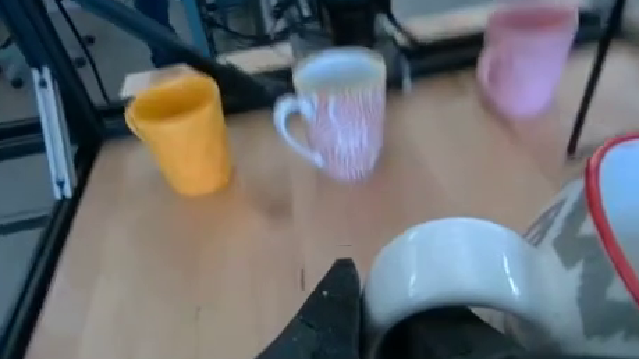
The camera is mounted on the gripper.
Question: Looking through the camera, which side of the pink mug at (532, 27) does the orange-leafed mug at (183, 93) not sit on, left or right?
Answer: right

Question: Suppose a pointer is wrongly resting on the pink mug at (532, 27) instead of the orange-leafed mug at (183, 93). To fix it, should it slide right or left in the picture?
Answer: left

